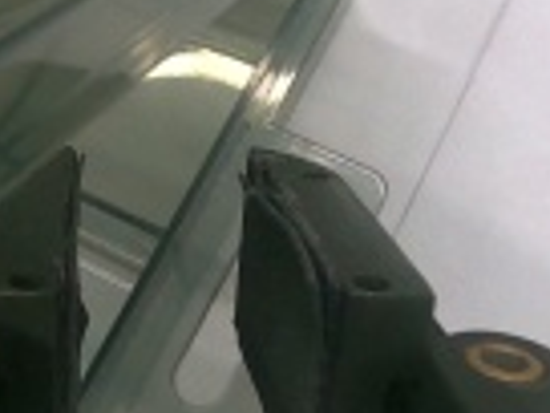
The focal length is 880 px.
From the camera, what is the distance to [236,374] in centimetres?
14.3

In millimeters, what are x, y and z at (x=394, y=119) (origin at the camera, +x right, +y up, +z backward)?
(19, 15, -156)

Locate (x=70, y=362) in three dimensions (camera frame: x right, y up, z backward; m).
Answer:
(-0.018, -0.014, -0.077)

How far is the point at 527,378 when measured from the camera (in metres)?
0.07

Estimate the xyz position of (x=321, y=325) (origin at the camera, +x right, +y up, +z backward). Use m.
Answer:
(0.003, -0.010, -0.078)

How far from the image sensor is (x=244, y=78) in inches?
6.09

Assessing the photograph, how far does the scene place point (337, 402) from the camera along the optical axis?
0.08 m

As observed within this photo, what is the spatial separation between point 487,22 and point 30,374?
115 millimetres

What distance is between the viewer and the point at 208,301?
0.14m

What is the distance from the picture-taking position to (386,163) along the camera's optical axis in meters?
0.15

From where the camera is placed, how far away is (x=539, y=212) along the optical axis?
15.2 centimetres

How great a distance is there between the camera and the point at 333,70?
0.16 meters

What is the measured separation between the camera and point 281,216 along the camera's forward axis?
0.09m
